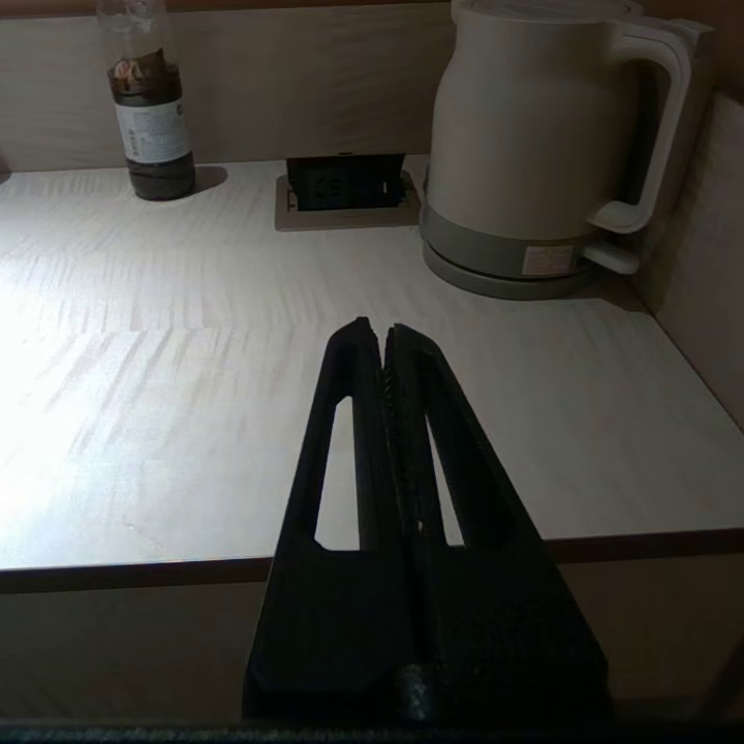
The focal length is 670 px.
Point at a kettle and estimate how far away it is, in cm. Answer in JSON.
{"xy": [535, 106], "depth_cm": 41.2}
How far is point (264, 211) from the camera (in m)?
0.619
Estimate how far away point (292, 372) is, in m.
0.429
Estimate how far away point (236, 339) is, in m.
0.460
